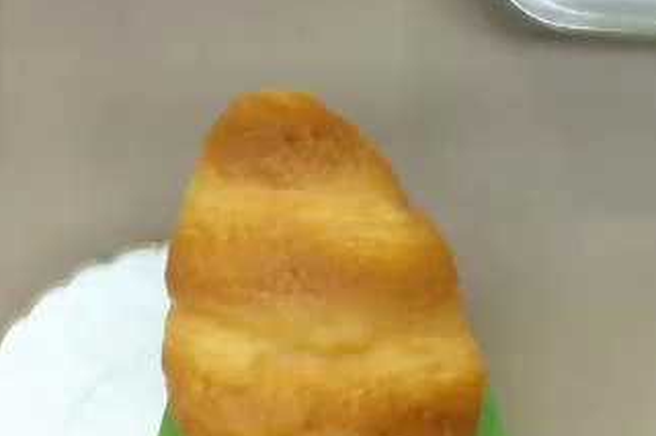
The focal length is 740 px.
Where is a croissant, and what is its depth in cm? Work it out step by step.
Position in the image: (318, 293)
Edges: (165, 373), (482, 373)
Size in pixels = 482 - 165 = 317 px
Real size ≈ 5.0 cm
Distance from the camera = focal length · real size / size in pixels = 740 · 5.0 / 317 = 11.7 cm
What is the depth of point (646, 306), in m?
0.270
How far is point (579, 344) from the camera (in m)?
0.272
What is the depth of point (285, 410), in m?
0.101
